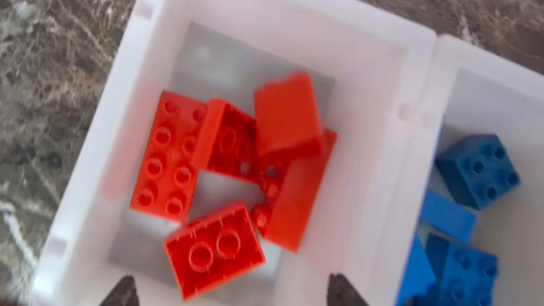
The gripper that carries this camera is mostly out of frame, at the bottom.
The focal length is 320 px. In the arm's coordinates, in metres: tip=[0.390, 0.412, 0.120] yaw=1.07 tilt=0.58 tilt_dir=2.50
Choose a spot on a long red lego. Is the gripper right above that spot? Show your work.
Long red lego: pixel (213, 250)
Where the gripper would land: (218, 225)
Gap right in the picture ≈ -0.002 m
Gap up in the picture ≈ -0.013 m
Picture right, in the arm's axes = (cos(yaw), sin(yaw)) = (cos(1.07), sin(1.07)) = (0.480, 0.877)
Picture up, in the arm's axes = (-sin(yaw), cos(yaw)) = (-0.877, 0.480)
Move = gap right * picture right + gap up * picture up = -0.002 * (0.480, 0.877) + (-0.013) * (-0.877, 0.480) = (0.010, -0.008) m
New position = tip + move = (0.390, 0.412) + (0.010, -0.008) = (0.400, 0.404) m
Distance to move = sqrt(0.010^2 + (-0.008)^2) = 0.013 m
Lined up (within 0.02 m)? 0.013 < 0.02, so yes
